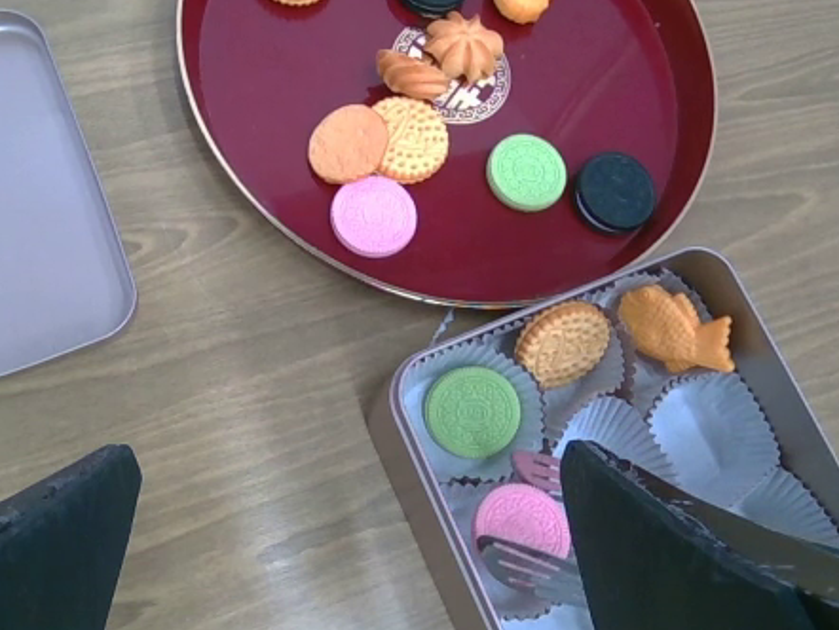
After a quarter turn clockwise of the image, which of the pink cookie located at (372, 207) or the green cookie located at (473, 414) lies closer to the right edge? The pink cookie.
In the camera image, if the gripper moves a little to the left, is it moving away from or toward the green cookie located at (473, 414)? Away from.
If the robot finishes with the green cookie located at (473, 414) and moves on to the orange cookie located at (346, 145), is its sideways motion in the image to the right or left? Left.
